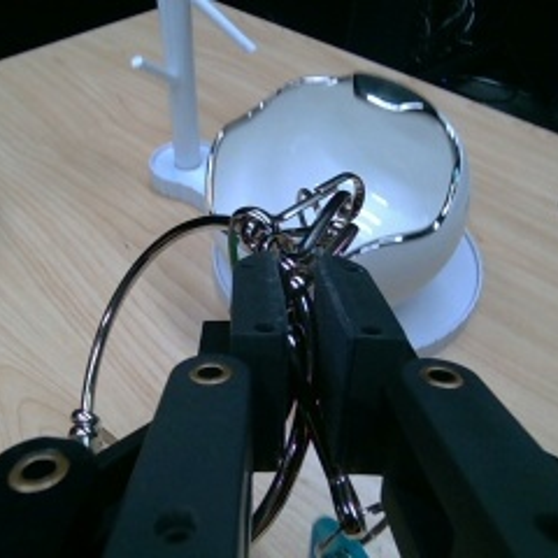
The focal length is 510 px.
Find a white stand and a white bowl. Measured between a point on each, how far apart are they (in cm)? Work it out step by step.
White stand: at (177, 159), depth ≈ 37.6 cm
White bowl: at (352, 124), depth ≈ 29.3 cm
Difference across the image ≈ 11.4 cm
Depth difference = 37.6 − 29.3 = 8.3 cm
Distance = √(difference across the image² + depth difference²) = √(11.4² + 8.3²) = 14.1 cm
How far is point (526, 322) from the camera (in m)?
0.300
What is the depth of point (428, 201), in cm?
27.2
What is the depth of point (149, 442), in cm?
6.0
